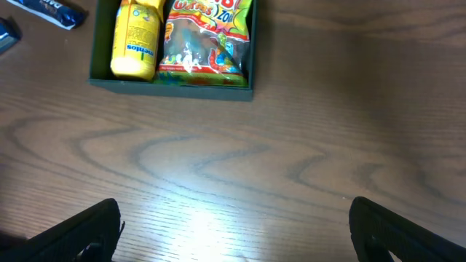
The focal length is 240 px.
> What lateral offset separates the blue packet at pixel [67, 17] from the gripper's fingertips, in meters? A rough figure will do.
left 0.24 m
> Along the approach vector, what's the offset from the TCP to the blue packet at pixel [67, 17], in meters? A rough figure will do.
~0.31 m
> For alignment with the blue packet at pixel [67, 17], how much vertical motion in the tool frame does the gripper need, in meters? A rough figure will do.
up 0.08 m
